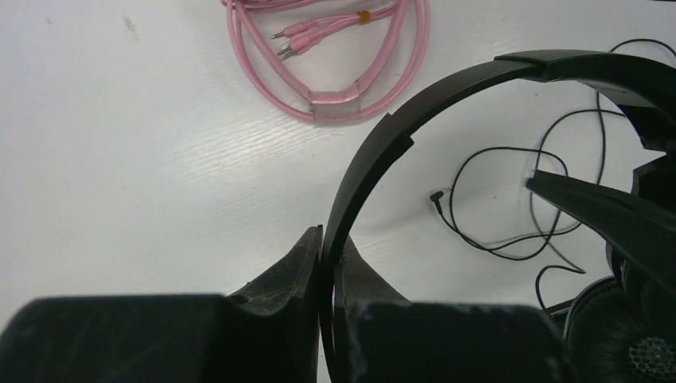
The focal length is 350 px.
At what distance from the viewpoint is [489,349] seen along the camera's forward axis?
0.103 feet

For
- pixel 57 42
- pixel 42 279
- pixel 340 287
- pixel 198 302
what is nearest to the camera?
pixel 198 302

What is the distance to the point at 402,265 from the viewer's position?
1.246ft

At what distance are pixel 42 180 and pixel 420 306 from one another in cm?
44.1

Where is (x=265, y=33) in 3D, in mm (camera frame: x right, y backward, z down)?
(-78, -343, -161)

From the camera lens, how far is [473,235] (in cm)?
38.1

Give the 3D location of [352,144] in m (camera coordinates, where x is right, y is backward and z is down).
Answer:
(0.010, -0.361, -0.053)

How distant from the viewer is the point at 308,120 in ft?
1.168

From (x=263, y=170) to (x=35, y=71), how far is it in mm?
239

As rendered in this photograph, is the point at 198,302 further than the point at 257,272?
No

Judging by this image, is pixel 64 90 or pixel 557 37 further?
pixel 557 37

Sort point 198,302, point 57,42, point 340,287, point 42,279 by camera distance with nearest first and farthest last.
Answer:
point 198,302 < point 340,287 < point 57,42 < point 42,279

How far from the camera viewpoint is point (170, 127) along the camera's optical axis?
0.348 meters

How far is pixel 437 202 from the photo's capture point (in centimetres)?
36.7

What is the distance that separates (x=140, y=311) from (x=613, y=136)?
477mm

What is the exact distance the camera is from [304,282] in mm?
87

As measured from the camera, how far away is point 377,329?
3.3cm

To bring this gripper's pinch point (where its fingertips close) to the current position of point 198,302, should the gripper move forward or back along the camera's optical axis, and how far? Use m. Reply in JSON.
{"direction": "back", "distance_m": 0.115}

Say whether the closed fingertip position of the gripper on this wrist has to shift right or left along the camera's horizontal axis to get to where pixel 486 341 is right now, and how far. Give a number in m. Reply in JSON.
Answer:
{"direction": "right", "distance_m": 0.018}

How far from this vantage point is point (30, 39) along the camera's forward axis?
0.330 metres

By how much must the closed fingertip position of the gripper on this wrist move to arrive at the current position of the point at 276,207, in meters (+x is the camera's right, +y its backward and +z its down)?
(-0.065, -0.214, -0.004)

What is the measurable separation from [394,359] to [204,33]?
38.2cm

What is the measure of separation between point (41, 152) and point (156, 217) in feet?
0.420

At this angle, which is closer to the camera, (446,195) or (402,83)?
(402,83)

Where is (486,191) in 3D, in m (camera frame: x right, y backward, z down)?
(0.157, -0.376, -0.005)

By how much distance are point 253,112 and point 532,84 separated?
11.63 inches

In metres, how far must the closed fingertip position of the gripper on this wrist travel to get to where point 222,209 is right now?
0.243
